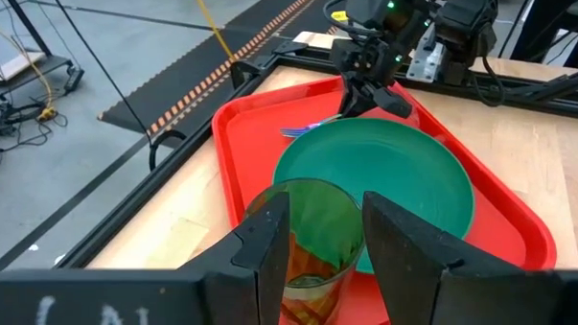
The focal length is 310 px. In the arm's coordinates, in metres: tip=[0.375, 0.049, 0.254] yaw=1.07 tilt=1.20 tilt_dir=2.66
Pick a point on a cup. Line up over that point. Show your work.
Cup: at (326, 238)
Where the gripper would land: below the image
Offset right in the image ≈ 0.008 m
Offset up in the image ≈ 0.088 m
Image right, in the arm's axes = (cos(yaw), sin(yaw)) = (cos(1.07), sin(1.07)) = (0.480, 0.877)
Image up, in the arm's axes = (-sin(yaw), cos(yaw)) = (-0.877, 0.480)
Move = offset right * image right + offset up * image up = 0.008 * (0.480, 0.877) + 0.088 * (-0.877, 0.480) = (-0.073, 0.049) m
New position = tip + move = (0.375, 0.049) + (-0.073, 0.049) = (0.302, 0.098) m
Distance to move = sqrt((-0.073)^2 + 0.049^2) = 0.088 m
Lined up already (within 0.02 m)? 0.088 >= 0.02, so no
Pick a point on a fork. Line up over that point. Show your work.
Fork: at (288, 131)
Where the gripper would land: below the image
Offset right in the image ≈ -0.039 m
Offset up in the image ≈ 0.358 m
Image right, in the arm's axes = (cos(yaw), sin(yaw)) = (cos(1.07), sin(1.07)) = (0.480, 0.877)
Image up, in the arm's axes = (-sin(yaw), cos(yaw)) = (-0.877, 0.480)
Move = offset right * image right + offset up * image up = -0.039 * (0.480, 0.877) + 0.358 * (-0.877, 0.480) = (-0.333, 0.138) m
New position = tip + move = (0.375, 0.049) + (-0.333, 0.138) = (0.042, 0.187) m
Distance to move = sqrt((-0.333)^2 + 0.138^2) = 0.360 m
Lined up already (within 0.02 m)? 0.360 >= 0.02, so no
